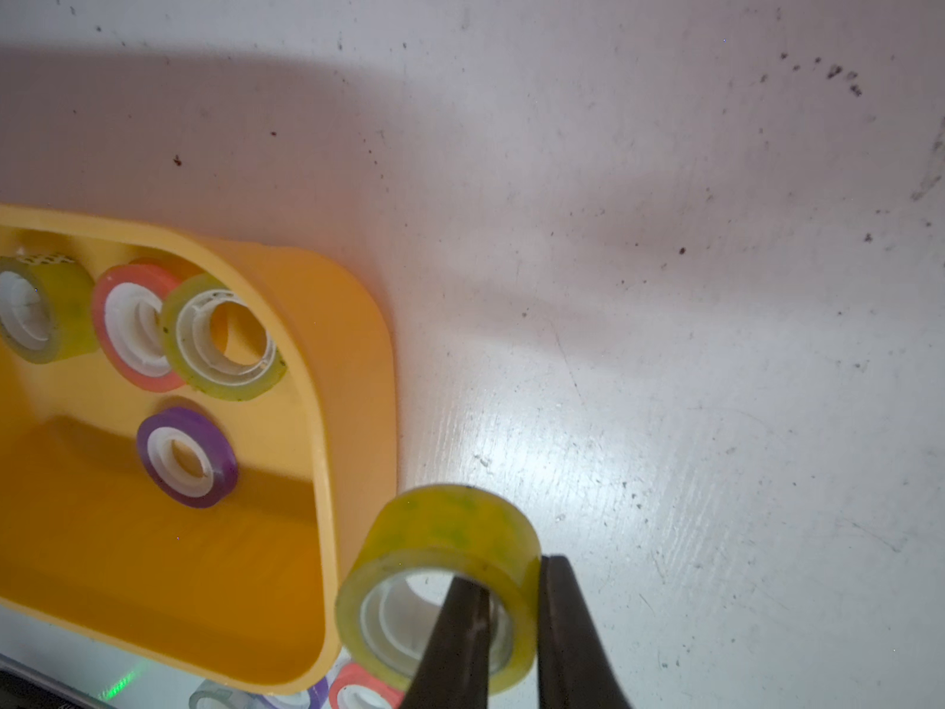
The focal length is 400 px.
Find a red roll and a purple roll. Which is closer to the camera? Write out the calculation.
Red roll: pixel (133, 289), depth: about 17.3 cm
Purple roll: pixel (176, 424), depth: about 20.1 cm
Compare the depths: 17.3 < 20.1
Closer: red roll
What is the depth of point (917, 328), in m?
0.130
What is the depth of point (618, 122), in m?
0.131
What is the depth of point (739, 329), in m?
0.142
